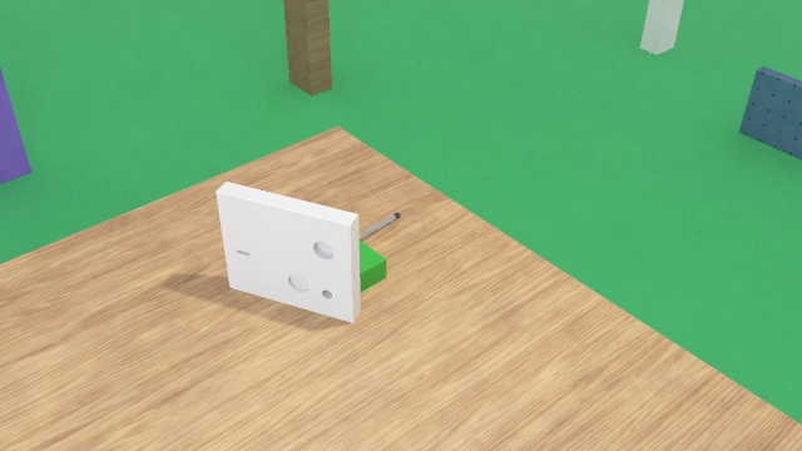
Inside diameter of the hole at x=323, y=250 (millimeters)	27
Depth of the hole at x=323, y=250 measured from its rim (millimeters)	11
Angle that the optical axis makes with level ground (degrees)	37
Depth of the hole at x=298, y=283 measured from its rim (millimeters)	6
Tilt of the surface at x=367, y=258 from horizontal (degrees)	0
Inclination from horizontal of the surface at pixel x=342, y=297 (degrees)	90
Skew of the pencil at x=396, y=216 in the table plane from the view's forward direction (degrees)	44
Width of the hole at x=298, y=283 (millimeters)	29
